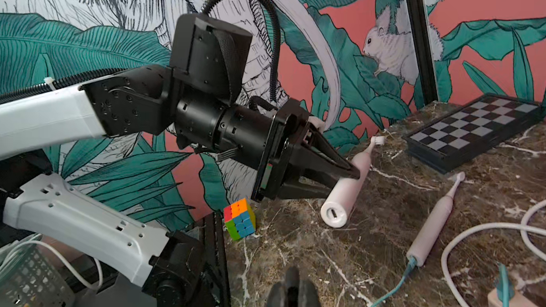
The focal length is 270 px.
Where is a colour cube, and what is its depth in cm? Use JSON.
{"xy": [238, 214], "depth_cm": 58.1}
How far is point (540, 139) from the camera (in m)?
0.51
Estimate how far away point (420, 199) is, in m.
0.50
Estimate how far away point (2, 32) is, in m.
0.51
